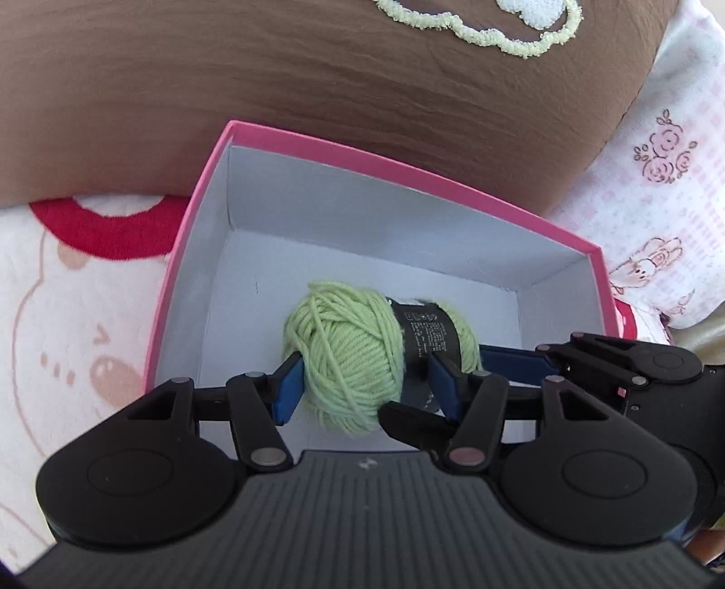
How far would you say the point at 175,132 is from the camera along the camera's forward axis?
17.2 centimetres

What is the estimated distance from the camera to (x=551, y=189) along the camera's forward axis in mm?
252

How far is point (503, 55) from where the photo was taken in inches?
6.15

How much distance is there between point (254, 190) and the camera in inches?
7.64

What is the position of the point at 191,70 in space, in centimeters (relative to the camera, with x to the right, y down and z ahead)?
(-9.7, -11.7, 14.4)

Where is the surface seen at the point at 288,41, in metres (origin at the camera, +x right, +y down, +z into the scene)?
(-0.041, -0.127, 0.145)

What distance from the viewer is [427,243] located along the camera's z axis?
0.247 metres

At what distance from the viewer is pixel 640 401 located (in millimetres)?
97

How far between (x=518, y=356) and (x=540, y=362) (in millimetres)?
14

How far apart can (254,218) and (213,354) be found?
0.098 meters

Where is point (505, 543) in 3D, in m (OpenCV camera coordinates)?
(0.022, 0.040, 0.037)

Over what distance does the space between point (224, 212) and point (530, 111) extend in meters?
0.213

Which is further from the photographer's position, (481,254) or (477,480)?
(481,254)

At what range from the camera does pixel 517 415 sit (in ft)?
0.306

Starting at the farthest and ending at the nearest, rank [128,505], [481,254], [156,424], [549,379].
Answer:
1. [481,254]
2. [549,379]
3. [156,424]
4. [128,505]

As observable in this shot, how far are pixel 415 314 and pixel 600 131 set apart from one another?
0.222m

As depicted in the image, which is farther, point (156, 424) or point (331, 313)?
point (331, 313)

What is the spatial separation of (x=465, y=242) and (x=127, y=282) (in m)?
0.249

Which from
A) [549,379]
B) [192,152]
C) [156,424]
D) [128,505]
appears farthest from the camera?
[192,152]

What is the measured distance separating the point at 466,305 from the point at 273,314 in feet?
0.545

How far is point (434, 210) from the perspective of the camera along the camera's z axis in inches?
8.19

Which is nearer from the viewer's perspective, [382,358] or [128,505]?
[128,505]

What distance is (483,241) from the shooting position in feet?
0.784
